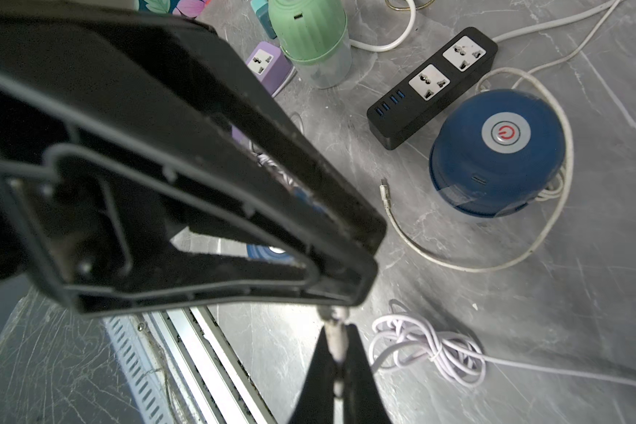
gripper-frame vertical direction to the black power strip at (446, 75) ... up
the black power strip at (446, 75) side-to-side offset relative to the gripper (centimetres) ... 13 to the right
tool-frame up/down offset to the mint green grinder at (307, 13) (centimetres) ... 14 up
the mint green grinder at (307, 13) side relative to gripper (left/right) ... left
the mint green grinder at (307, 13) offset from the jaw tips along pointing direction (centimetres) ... 25
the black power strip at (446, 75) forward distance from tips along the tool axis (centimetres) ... 25
